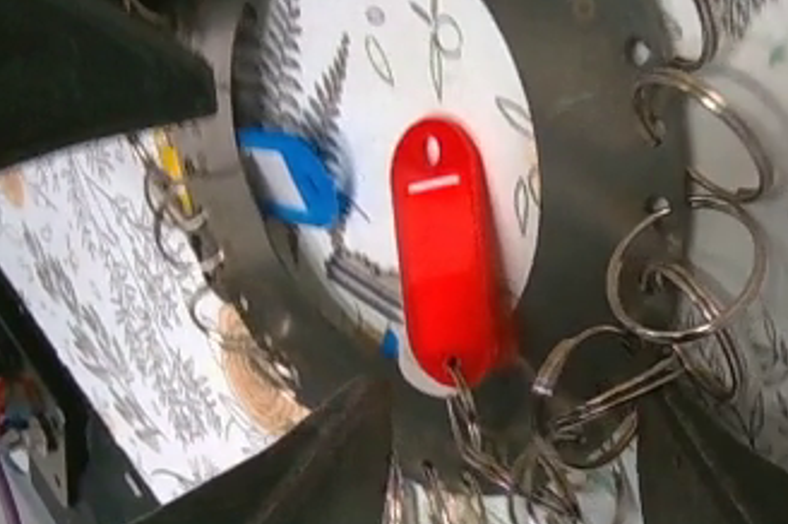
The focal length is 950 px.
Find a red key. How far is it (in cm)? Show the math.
Location: (448, 236)
Edges: (433, 118), (462, 376)
Size in pixels = √((462 - 433)² + (376 - 118)²) = 260 px
Real size ≈ 4.7 cm
Distance from the camera = focal length × real size / size in pixels = 950 × 4.7 / 260 = 17.2 cm
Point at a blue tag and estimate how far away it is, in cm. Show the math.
Location: (303, 195)
Edges: (278, 131), (313, 226)
Size in pixels = √((313 - 278)² + (226 - 131)²) = 101 px
Real size ≈ 2.1 cm
Distance from the camera = focal length × real size / size in pixels = 950 × 2.1 / 101 = 19.8 cm
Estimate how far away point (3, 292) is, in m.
0.415
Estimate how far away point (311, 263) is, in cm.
21.6
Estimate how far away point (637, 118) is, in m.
0.138
